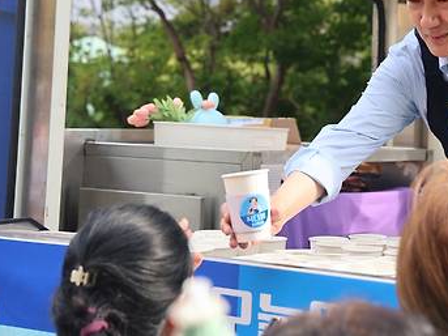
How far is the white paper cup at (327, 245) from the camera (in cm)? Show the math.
Edge pixels: (309, 240), (349, 240)
Physical size: about 8.6 cm
Size in the image = 349 - 309 = 40 px
Focal length: about 990 px
Depth = focal length * physical size / size in the image = 990 * 8.6 / 40 = 212.8 cm
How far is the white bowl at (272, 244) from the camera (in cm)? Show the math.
Edge pixels: (258, 245), (287, 241)
Physical size: about 6.8 cm
Size in the image = sqrt((287 - 258)^2 + (245 - 241)^2) = 29 px
Depth = focal length * physical size / size in the image = 990 * 6.8 / 29 = 232.1 cm
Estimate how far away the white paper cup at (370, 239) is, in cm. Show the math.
Edge pixels: (348, 237), (387, 239)
Physical size: about 8.8 cm
Size in the image = sqrt((387 - 348)^2 + (239 - 237)^2) = 39 px
Depth = focal length * physical size / size in the image = 990 * 8.8 / 39 = 223.4 cm
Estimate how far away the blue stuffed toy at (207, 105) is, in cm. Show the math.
Edge pixels: (188, 119), (227, 119)
Physical size: about 14.1 cm
Size in the image = 227 - 188 = 39 px
Depth = focal length * physical size / size in the image = 990 * 14.1 / 39 = 357.9 cm
